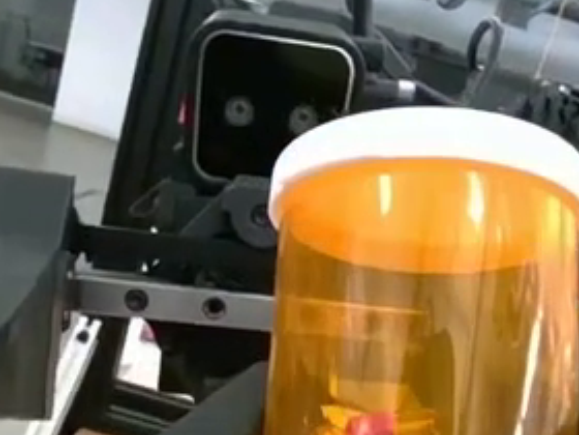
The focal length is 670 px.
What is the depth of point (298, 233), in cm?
8.8
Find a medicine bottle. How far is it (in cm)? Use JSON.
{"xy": [435, 197], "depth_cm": 8.1}
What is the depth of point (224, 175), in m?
0.20
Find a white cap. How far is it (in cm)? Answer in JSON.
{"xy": [495, 139], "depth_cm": 8.0}
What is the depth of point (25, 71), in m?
5.04
